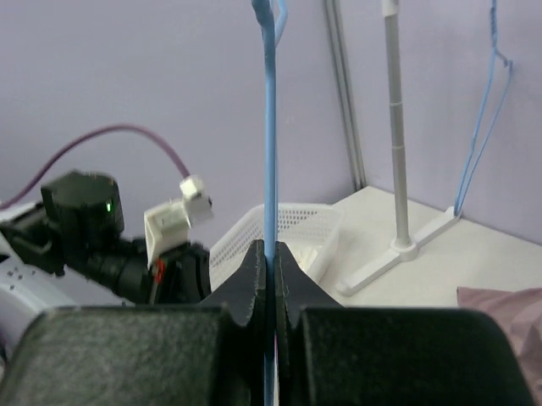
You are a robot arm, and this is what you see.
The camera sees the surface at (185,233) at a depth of 32.5 centimeters.
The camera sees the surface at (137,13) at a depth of 66.6 centimeters.
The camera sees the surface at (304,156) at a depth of 96.1 centimeters.
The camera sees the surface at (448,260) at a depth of 67.8 centimeters.
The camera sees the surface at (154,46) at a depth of 69.8 centimeters.
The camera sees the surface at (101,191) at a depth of 31.9 centimeters.
